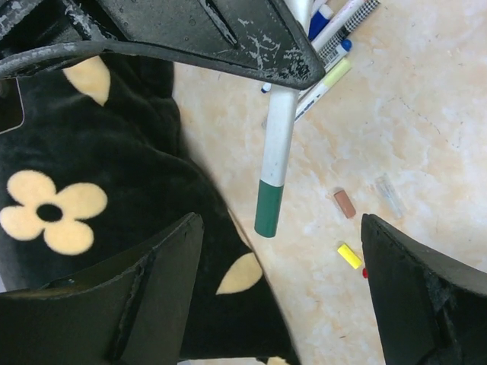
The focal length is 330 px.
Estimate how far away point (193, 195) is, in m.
0.425
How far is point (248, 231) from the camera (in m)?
0.461
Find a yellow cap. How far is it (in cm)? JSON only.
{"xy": [348, 256], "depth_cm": 37.6}
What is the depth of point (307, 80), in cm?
13.2
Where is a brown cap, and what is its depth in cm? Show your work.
Position in the image: (344, 204)
Edge pixels: (337, 191), (352, 217)
Span in the image = sqrt((352 - 337)**2 + (217 - 191)**2) = 30 px
Physical span ~ 3.3 cm
Depth = focal length * physical span / span in the image = 330 * 3.3 / 30 = 36.3 cm
